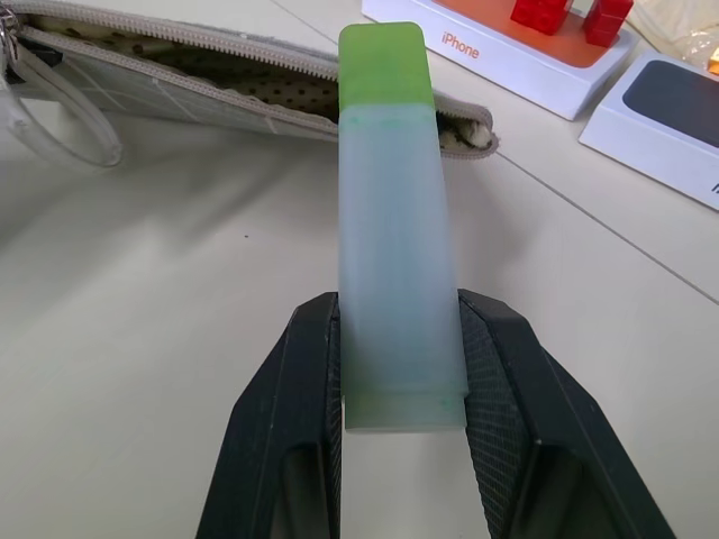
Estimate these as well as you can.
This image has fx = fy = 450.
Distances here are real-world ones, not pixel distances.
<question>Let me check the distance from the point at (x=238, y=113) to the point at (x=216, y=93).</question>
<answer>Roughly 1.5cm</answer>
<question>What's the distance from my viewpoint to the point at (x=392, y=135)?</question>
<answer>Roughly 10.5cm</answer>
<question>Please tell me the depth of the point at (x=454, y=334) as seen from the camera.</question>
<answer>Roughly 8.5cm</answer>
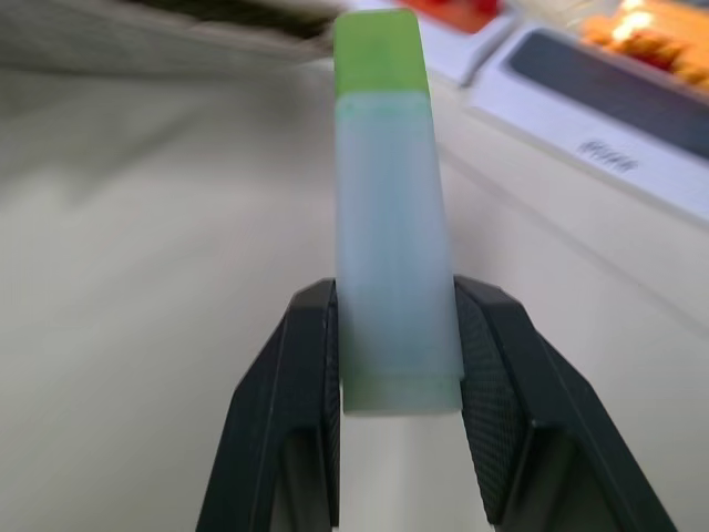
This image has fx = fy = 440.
<question>Let me check the distance from the point at (x=641, y=34) to the point at (x=527, y=111).</question>
<answer>Roughly 11.9cm</answer>
<question>What's the distance from my viewpoint to the point at (x=382, y=45)?</question>
<answer>Roughly 11.0cm</answer>
<question>Please tell me the depth of the point at (x=641, y=34) as seen from the camera.</question>
<answer>Roughly 29.2cm</answer>
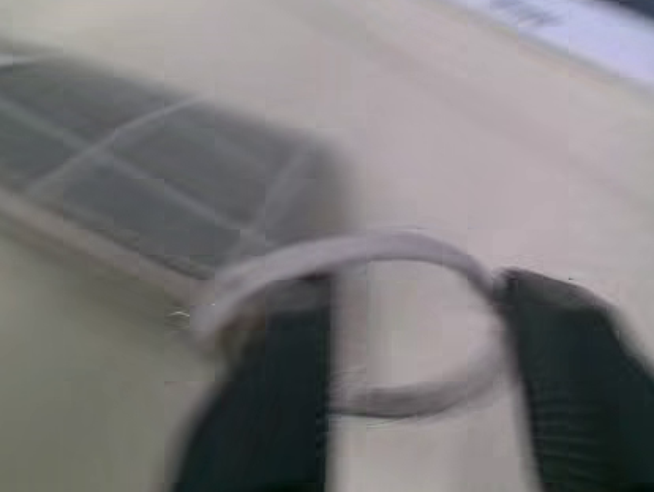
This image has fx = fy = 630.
<question>Let me check the distance from the point at (x=646, y=10) to the point at (x=566, y=51).</question>
<answer>Roughly 4.5cm</answer>
<question>What's the distance from my viewpoint to the point at (x=506, y=279)?</question>
<answer>Roughly 9.0cm</answer>
<question>Please tell me the depth of the point at (x=255, y=280) as seen from the camera.</question>
<answer>Roughly 9.0cm</answer>
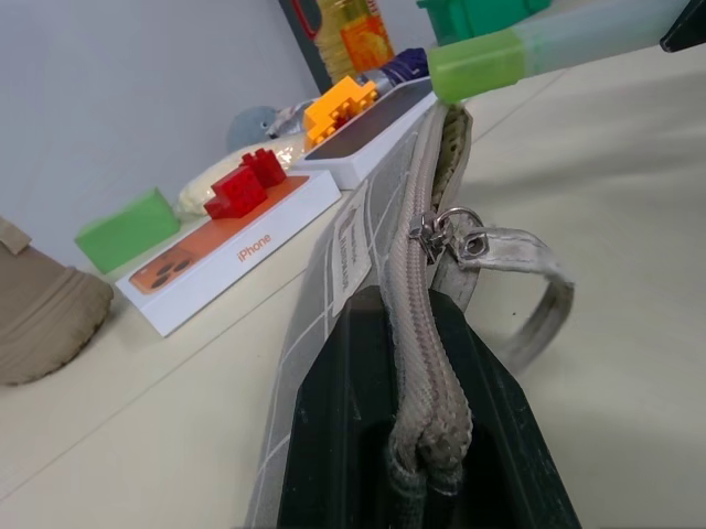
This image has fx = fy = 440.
<question>Let me check the distance from the point at (x=17, y=257) to the point at (x=504, y=126).</question>
<answer>Roughly 37.2cm</answer>
<question>What's the distance from my viewpoint to the point at (x=17, y=257)?</question>
<answer>Roughly 31.1cm</answer>
<question>Please tell me the depth of the point at (x=534, y=49) as seen from the camera.</question>
<answer>Roughly 16.1cm</answer>
